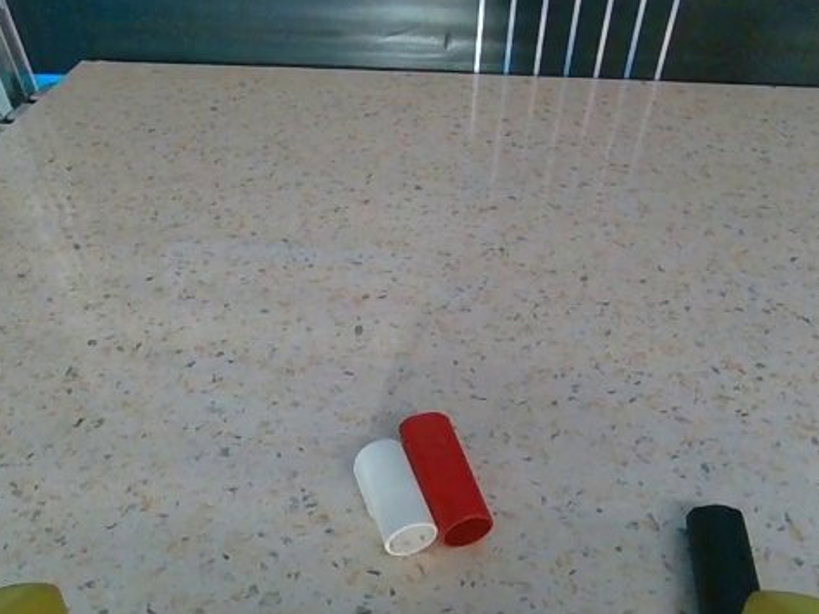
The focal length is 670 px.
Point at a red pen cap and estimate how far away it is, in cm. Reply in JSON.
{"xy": [442, 468], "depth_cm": 19.0}
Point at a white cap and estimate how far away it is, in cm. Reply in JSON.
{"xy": [395, 502], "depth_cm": 18.3}
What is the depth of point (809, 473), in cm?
20.5
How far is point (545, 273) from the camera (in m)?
0.28
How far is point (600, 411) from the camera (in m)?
0.22
